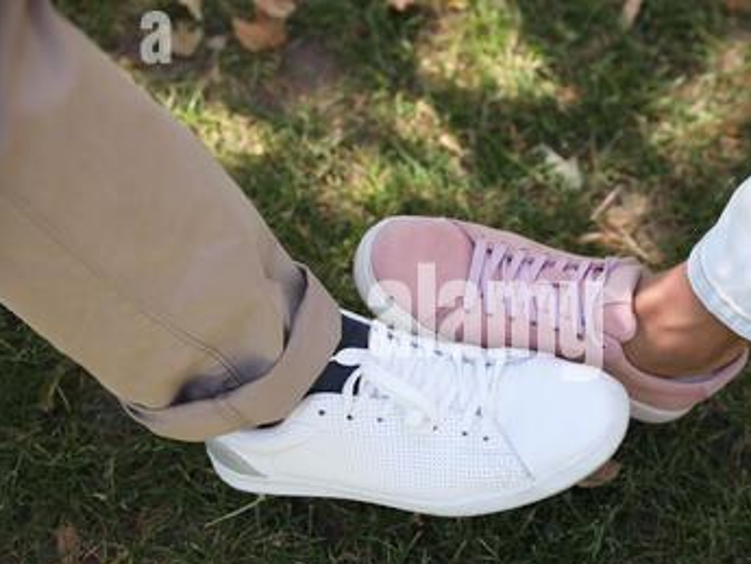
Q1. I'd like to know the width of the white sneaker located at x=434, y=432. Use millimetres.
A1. 117 mm

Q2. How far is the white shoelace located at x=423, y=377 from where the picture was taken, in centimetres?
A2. 124.8 cm

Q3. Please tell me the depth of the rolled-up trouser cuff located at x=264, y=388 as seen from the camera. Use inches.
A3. 44.9 in

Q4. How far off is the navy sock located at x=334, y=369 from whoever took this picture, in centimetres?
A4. 122.1 cm

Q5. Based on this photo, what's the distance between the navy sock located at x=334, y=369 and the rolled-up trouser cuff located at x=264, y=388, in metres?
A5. 0.089 m

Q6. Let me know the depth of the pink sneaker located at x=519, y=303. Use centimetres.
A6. 128.5 cm

